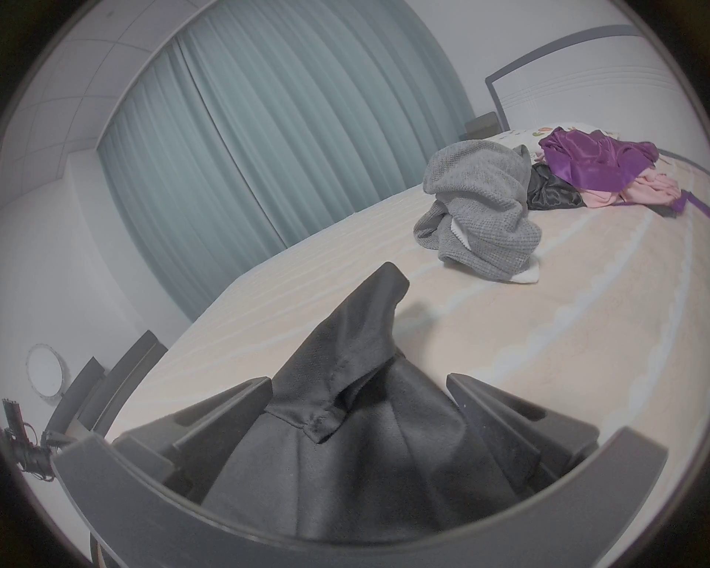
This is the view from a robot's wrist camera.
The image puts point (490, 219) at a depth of 14.3 cm.
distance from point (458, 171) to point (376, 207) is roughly 68.2 cm
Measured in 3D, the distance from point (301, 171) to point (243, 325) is 116.9 cm.
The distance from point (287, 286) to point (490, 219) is 41.3 cm.
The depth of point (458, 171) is 19.3 cm.
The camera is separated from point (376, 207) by 84.0 cm.
